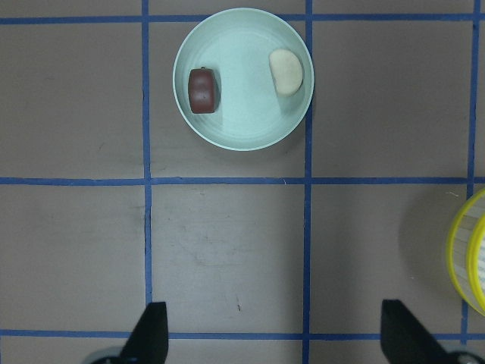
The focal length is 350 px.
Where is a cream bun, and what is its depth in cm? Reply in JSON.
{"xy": [286, 72], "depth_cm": 47.7}
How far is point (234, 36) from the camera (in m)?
0.509
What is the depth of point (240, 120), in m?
0.517
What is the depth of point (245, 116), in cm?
51.6
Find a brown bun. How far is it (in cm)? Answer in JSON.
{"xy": [202, 89], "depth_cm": 48.0}
